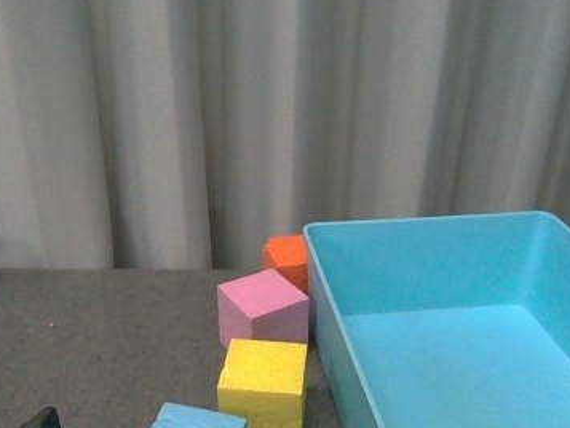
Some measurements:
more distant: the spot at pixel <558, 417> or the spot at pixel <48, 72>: The spot at pixel <48, 72>
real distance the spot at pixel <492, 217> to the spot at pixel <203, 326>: 12 inches
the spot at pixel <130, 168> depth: 27 inches
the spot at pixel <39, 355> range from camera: 22 inches
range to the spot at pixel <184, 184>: 27 inches
